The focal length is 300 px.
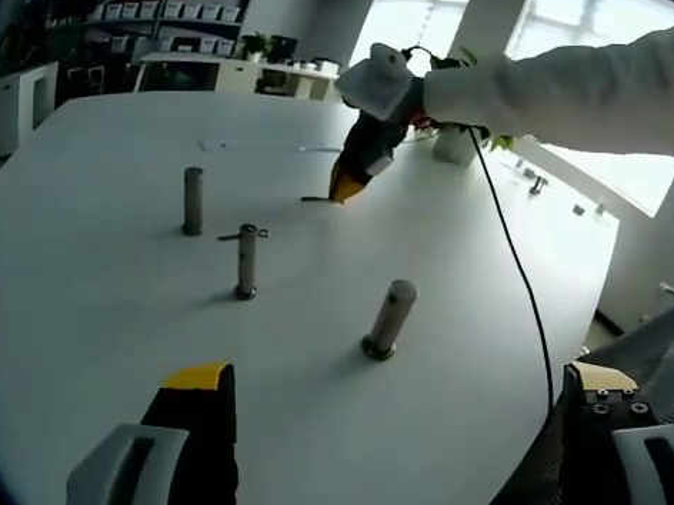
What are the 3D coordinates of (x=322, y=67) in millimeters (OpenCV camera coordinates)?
(-287, -2353, 3375)

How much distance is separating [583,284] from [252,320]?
0.532 m

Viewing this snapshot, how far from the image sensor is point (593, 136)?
0.194 m

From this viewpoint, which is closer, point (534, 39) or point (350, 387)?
point (350, 387)

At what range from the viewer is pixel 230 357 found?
0.641 feet

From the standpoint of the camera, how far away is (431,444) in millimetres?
168

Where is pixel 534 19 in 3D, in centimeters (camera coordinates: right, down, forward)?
(164.2, -209.9, 163.8)

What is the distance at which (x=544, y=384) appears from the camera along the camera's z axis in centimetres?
21.9

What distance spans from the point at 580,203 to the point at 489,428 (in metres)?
1.456

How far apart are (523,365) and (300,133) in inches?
25.09

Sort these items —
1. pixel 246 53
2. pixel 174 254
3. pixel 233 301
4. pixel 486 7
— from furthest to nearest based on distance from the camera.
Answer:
pixel 246 53 > pixel 486 7 > pixel 174 254 > pixel 233 301

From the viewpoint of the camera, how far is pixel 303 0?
4.001m

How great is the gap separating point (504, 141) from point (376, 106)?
0.757 m

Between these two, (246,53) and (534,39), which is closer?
(534,39)

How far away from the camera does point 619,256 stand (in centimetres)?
150.2

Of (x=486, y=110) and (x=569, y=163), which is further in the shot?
(x=569, y=163)

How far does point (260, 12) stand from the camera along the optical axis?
151.07 inches

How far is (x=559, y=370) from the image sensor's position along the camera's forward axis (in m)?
0.234

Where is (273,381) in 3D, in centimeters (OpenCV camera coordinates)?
(-4.6, 8.7, 18.9)

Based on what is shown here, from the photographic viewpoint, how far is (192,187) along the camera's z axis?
26.0cm

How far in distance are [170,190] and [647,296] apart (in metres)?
2.661

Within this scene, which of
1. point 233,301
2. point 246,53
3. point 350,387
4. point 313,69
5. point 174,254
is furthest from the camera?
point 313,69

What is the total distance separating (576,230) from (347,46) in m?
4.348
